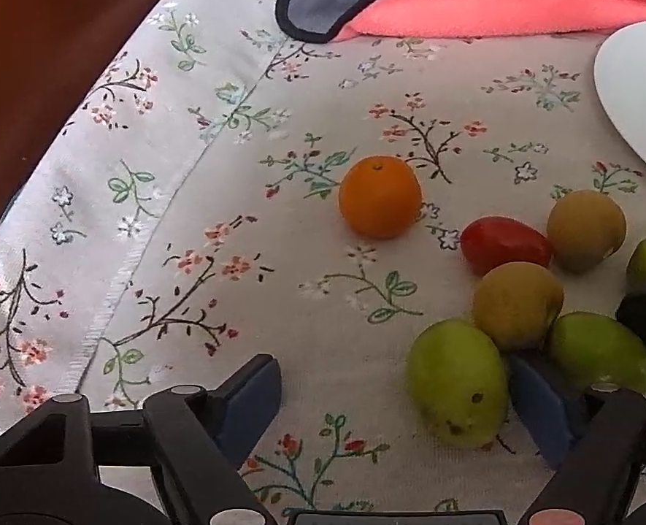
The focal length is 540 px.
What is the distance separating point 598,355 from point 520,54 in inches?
7.89

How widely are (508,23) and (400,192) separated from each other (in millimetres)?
166

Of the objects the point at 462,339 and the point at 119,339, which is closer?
the point at 462,339

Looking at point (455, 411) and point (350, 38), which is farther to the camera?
point (350, 38)

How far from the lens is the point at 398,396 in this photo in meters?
0.159

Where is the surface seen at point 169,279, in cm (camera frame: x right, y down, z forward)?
(-5.8, 0.7, 20.0)

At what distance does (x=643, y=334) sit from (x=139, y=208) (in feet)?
0.642

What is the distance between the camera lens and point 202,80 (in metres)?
0.255

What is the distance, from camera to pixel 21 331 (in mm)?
176

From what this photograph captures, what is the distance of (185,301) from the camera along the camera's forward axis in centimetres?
19.2

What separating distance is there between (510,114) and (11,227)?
21.9 cm

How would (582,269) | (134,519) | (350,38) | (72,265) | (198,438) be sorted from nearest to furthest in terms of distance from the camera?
(134,519) < (198,438) < (582,269) < (72,265) < (350,38)

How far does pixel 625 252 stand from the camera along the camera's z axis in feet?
0.586

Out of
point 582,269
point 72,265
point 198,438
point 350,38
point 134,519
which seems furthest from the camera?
point 350,38

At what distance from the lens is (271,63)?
0.954 ft

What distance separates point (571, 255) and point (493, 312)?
0.040 m

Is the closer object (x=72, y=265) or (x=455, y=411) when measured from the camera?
(x=455, y=411)

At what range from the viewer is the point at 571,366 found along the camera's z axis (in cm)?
13.9

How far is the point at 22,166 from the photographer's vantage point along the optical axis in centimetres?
20.2

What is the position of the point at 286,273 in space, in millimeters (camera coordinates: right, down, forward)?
(-13, 4, 193)

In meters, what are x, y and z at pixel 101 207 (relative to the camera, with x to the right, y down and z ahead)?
(-0.092, -0.021, 0.212)

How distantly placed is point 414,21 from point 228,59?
0.105 m

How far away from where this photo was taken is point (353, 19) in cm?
27.8
